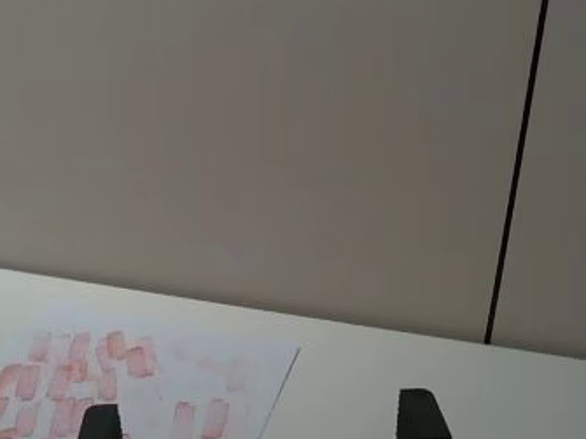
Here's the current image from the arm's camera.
Prompt: distance from camera to the point at (x=513, y=247)?
1: 230mm 2: 110mm 3: 1009mm 4: 482mm
Response: 4

Prompt: Depth of the point at (x=112, y=81) from the viewer?
1: 1130mm 2: 514mm 3: 762mm
Response: 2

Prompt: What is the distance between the point at (x=354, y=177) and the point at (x=163, y=119), measured point to point?
1: 149mm 2: 99mm 3: 336mm 4: 224mm
Response: 1

Prompt: depth of the point at (x=354, y=177)
1: 494mm 2: 169mm 3: 288mm 4: 99mm
Response: 1

Prompt: I'd like to know the distance between the point at (x=513, y=247) and the point at (x=231, y=245).
1: 207mm 2: 103mm
Response: 1

Prompt: depth from camera for the point at (x=163, y=119)
1: 515mm 2: 182mm 3: 306mm 4: 867mm
Response: 1

